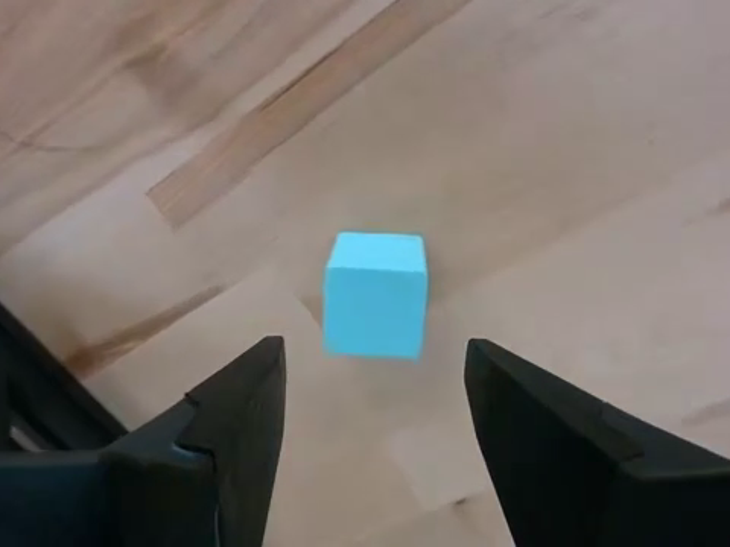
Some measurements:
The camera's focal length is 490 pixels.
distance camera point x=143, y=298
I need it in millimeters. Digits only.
186
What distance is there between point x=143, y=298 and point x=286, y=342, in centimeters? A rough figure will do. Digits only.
6
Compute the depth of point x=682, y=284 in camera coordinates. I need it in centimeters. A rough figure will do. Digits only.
17
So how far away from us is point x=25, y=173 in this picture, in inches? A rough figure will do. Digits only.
7
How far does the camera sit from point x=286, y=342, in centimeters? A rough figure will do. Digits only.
19
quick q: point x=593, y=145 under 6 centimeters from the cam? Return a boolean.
False
